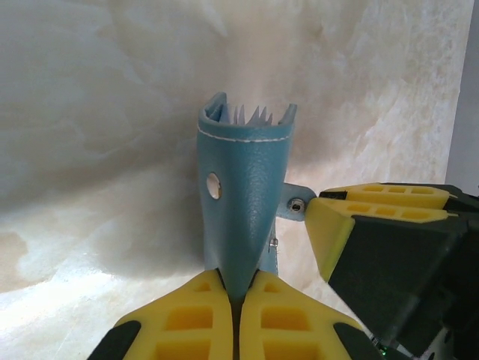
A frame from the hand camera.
In gripper coordinates, the offset from the fingertips to the card holder at (x=247, y=179) is 0.00 m right, 0.04 m up and 0.01 m back.
